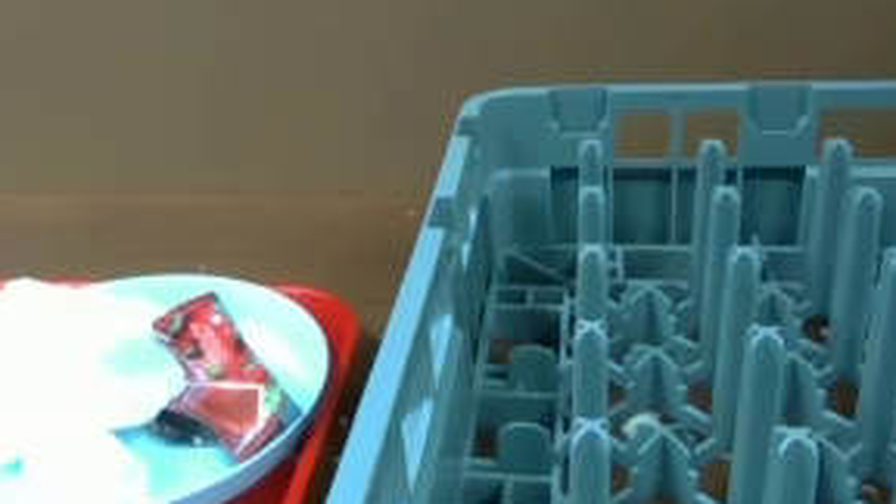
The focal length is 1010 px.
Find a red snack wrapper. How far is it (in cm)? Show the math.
Pixel: (231, 399)
Opposite edges: (173, 409), (254, 351)
Size in pixels = sqrt((254 - 173)^2 + (409 - 351)^2) = 100 px
True size: about 4.5 cm
Distance from the camera = focal length * true size / size in pixels = 1010 * 4.5 / 100 = 45.5 cm
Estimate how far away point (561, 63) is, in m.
0.602
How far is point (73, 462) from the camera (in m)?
0.375
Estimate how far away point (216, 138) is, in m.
0.664
